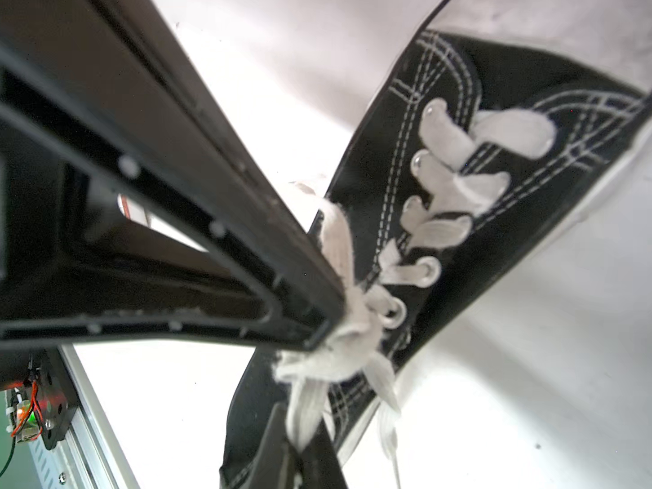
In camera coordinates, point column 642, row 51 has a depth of 0.093 meters.
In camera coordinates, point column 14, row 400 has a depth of 0.289 meters.
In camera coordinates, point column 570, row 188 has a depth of 0.099 meters.
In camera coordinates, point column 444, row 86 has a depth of 0.113 meters.
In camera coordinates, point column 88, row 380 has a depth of 0.266 meters.
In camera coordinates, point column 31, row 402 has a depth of 0.279 meters.
